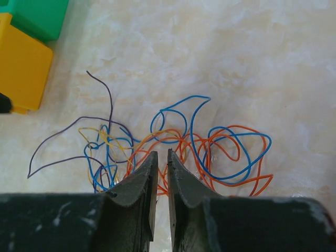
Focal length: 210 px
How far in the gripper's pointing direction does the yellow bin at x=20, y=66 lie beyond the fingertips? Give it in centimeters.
16.9
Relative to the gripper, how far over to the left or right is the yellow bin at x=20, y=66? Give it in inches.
left by 7.9
